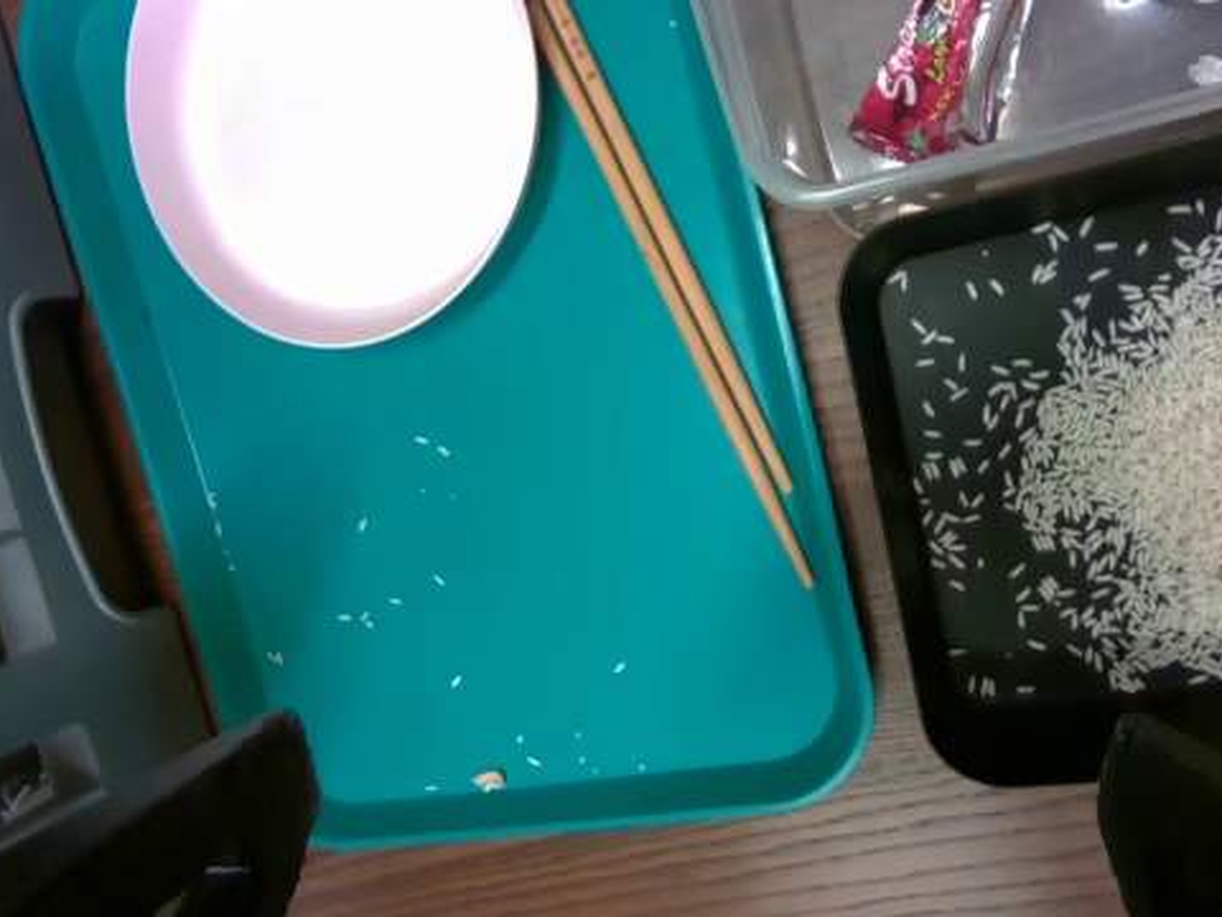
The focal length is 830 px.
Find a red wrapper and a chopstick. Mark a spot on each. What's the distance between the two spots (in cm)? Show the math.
Red wrapper: pixel (940, 92), depth ≈ 26.0 cm
Chopstick: pixel (622, 179), depth ≈ 30.4 cm
Difference across the image ≈ 10.6 cm
Depth difference = 30.4 − 26.0 = 4.4 cm
Straight-line distance = √(difference across the image² + depth difference²) = √(10.6² + 4.4²) = 11.5 cm
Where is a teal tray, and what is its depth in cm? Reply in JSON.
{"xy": [622, 663], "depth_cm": 33.9}
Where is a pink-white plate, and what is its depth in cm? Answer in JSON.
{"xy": [334, 115], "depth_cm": 33.4}
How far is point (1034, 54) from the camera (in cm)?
25.6
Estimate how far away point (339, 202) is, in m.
0.339
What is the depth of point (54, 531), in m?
0.361
